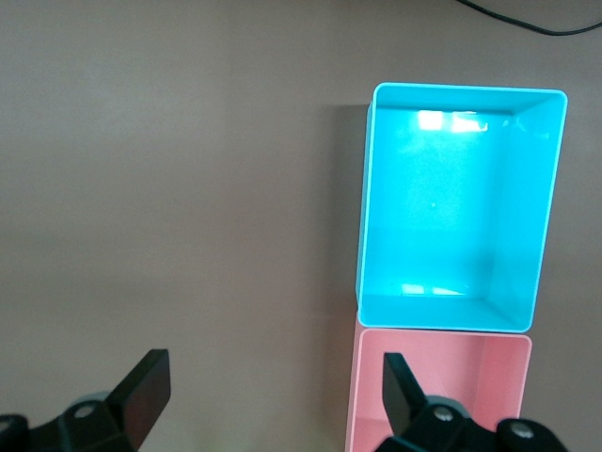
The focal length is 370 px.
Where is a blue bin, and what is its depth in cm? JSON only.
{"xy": [461, 164], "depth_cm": 55.8}
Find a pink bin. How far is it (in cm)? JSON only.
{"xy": [477, 369], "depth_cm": 61.2}
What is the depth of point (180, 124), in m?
0.551
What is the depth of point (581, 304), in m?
0.592
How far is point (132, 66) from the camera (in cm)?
53.8
